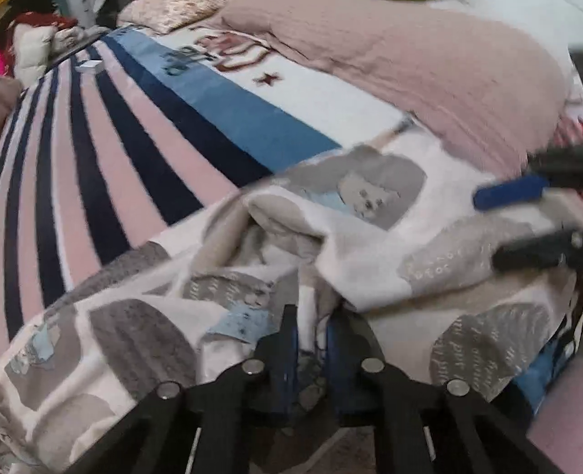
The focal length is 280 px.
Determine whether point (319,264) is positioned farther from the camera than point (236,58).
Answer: No.
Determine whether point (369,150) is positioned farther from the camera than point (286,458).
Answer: Yes.
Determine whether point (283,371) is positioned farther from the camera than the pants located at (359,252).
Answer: No.
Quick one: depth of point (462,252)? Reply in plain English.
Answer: Depth: 0.123 meters.
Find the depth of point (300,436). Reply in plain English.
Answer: The depth is 0.104 meters.
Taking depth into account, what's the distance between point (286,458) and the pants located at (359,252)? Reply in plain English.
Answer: Estimated: 0.105 meters.
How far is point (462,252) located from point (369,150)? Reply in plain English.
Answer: Around 0.122 meters.
